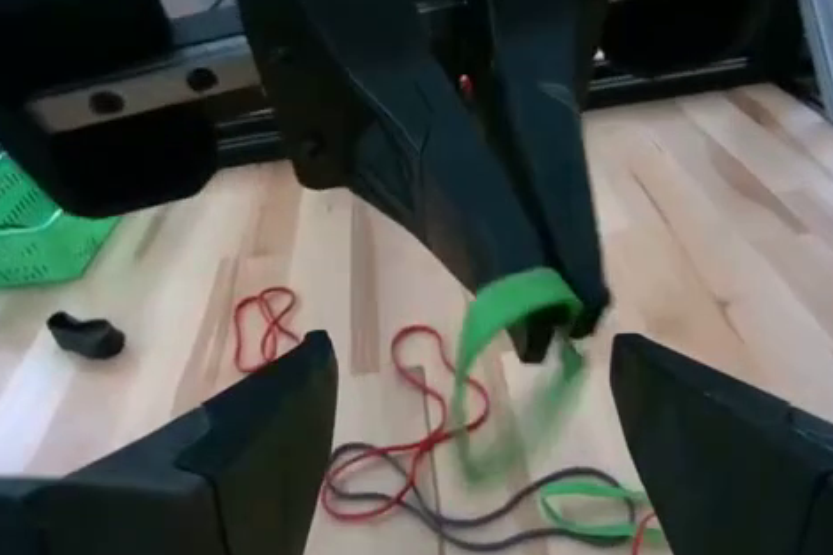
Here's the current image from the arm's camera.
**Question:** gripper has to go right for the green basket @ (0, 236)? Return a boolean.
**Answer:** False

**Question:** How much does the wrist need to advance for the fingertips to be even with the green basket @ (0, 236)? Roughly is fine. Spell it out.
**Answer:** Twenty-eight centimetres

